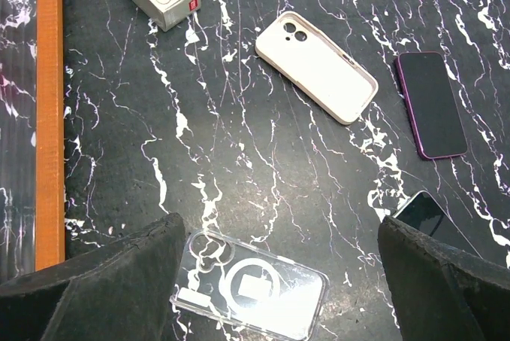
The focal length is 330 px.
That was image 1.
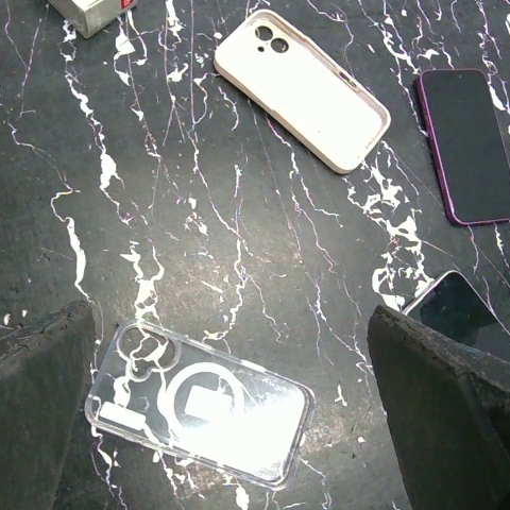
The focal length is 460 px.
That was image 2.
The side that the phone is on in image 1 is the right.
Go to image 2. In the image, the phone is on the right.
